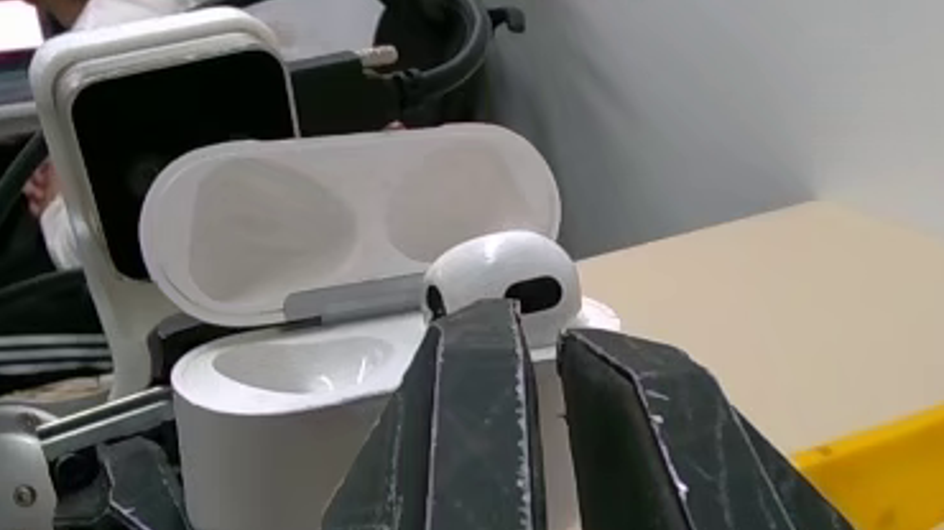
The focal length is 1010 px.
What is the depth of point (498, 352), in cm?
8.0
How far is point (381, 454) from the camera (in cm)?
7.0
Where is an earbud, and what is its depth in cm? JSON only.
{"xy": [521, 268], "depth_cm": 15.0}
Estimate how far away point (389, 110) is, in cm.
22.7
